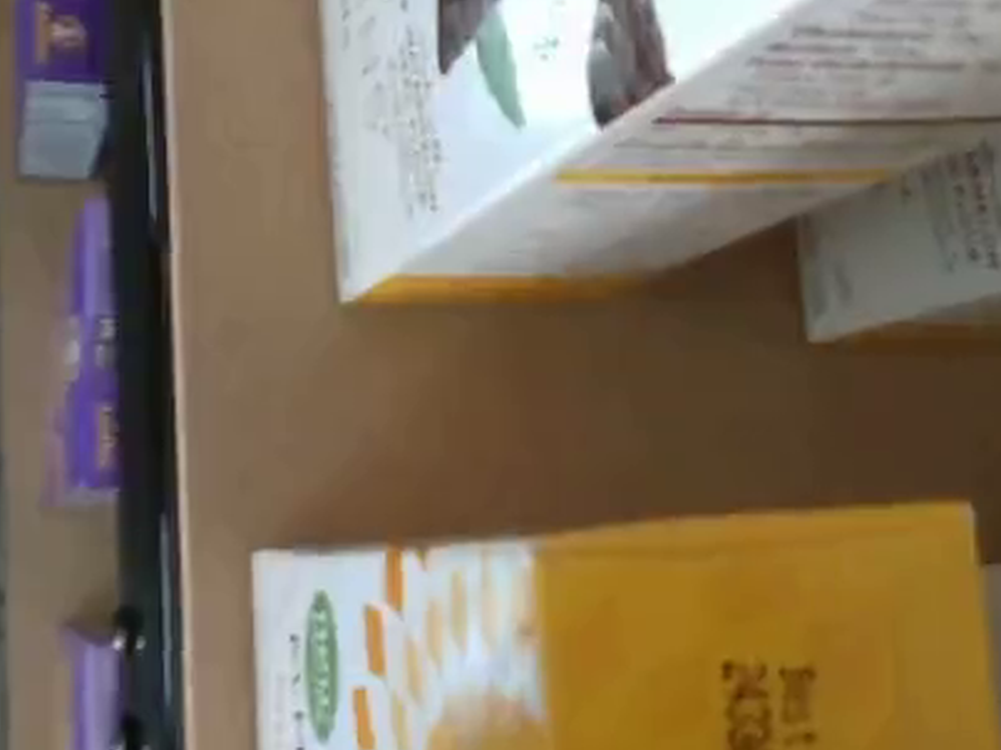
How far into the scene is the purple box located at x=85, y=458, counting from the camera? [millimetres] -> 703
